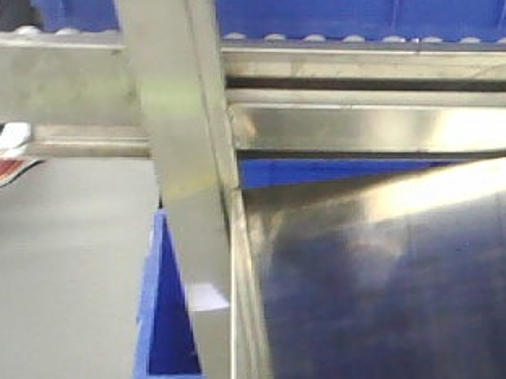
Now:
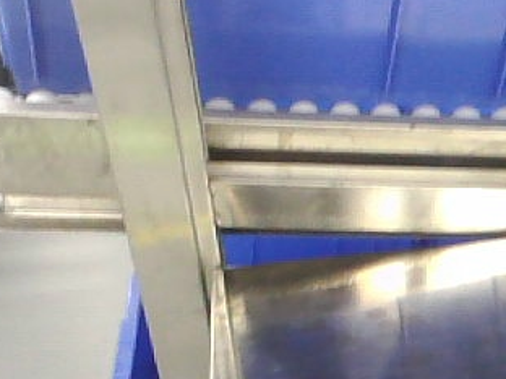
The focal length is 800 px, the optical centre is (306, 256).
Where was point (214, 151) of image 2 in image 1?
[231, 79]
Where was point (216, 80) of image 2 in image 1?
[231, 16]
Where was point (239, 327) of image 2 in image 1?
[256, 239]
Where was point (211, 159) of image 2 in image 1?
[229, 86]
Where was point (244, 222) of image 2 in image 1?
[260, 144]
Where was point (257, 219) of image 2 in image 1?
[272, 141]
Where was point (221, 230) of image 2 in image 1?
[239, 153]
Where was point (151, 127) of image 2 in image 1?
[173, 52]
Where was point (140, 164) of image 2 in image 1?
[163, 88]
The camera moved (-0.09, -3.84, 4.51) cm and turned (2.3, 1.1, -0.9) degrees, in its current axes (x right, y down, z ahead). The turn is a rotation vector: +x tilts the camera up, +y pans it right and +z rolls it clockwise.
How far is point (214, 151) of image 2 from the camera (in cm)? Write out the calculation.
Same point in image 1: (231, 79)
Lens distortion: small
Without the rotation = (231, 79) rotated by (-2.3, -1.1, 0.9) degrees = (219, 111)
Disparity in y = 111 - 151 = -40 px
Pixels from centre = 111 - 256 = -145 px
Depth = (focal length * move down - pixels from centre * move ahead) / disparity = (800 * (-3.84) - (-145) * 4.51) / (-40) = (-3072 - (-653.95)) / (-40) = -2418.05 / (-40) = 60.5 cm
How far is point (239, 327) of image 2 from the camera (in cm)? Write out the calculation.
Same point in image 1: (256, 239)
Lens distortion: small
Without the rotation = (256, 239) rotated by (-2.3, -1.1, 0.9) degrees = (241, 270)
Disparity in y = 270 - 327 = -57 px
Pixels from centre = 270 - 256 = 14 px
Depth = (focal length * move down - pixels from centre * move ahead) / disparity = (800 * (-3.84) - 14 * 4.51) / (-57) = (-3072 - 63.14) / (-57) = -3135.14 / (-57) = 55.0 cm
